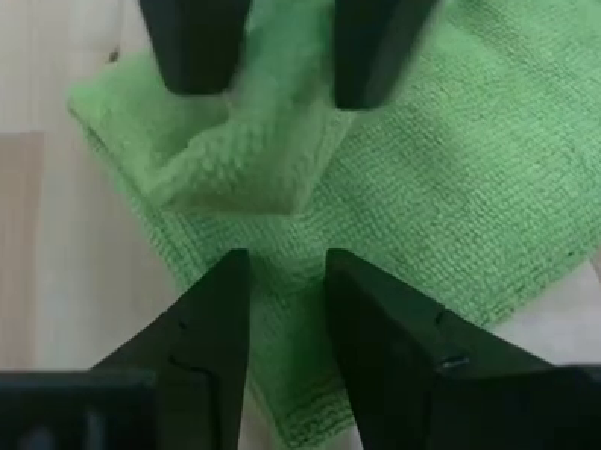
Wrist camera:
How far sideways must you move the gripper to be aligned with the green towel seen at (553, 117) (inches)? Tell me briefly. Answer: It comes to 3.0 inches to the right.
wrist camera vertical offset from the gripper axis to the green towel seen at (553, 117)
I need it in inches. Tell me briefly. Answer: Around 1.0 inches up, I think.
How far from the camera would you say the green towel seen at (553, 117) is (inches)? Tell me briefly. Answer: 5.3 inches or so.
